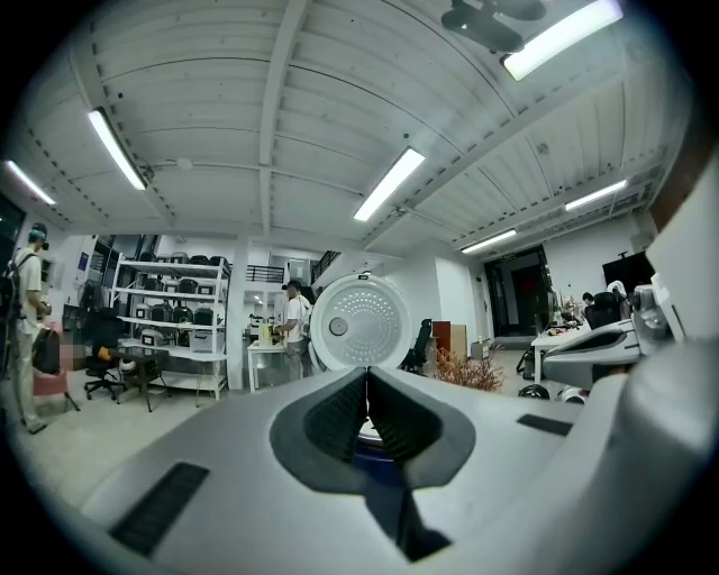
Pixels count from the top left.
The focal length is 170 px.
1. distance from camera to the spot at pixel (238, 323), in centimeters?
237.5 cm
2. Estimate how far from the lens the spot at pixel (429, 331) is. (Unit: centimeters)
278.3 cm
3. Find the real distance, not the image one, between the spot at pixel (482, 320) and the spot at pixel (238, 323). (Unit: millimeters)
5467 mm
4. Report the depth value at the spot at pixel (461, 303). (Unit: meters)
3.610 m
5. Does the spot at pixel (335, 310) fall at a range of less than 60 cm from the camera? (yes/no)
Yes
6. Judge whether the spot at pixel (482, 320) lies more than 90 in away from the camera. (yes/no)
Yes
